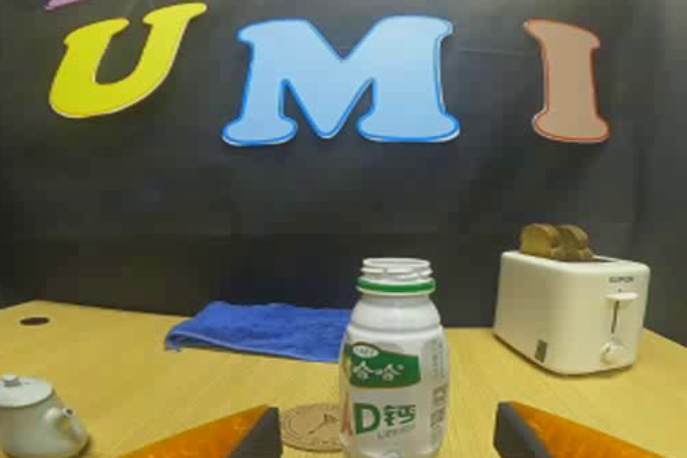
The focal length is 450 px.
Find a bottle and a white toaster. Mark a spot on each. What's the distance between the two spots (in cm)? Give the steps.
Bottle: at (391, 348), depth ≈ 21.7 cm
White toaster: at (573, 303), depth ≈ 43.0 cm
Gap in the image plane ≈ 19.8 cm
Depth gap = 43.0 − 21.7 = 21.3 cm
Straight-line distance = √(gap in the image plane² + depth gap²) = √(19.8² + 21.3²) = 29.1 cm
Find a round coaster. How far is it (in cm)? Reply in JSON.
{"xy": [312, 419], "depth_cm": 36.1}
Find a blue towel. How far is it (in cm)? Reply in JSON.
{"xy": [289, 330], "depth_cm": 58.8}
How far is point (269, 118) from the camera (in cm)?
66.1
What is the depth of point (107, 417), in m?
0.33
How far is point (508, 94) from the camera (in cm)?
63.8
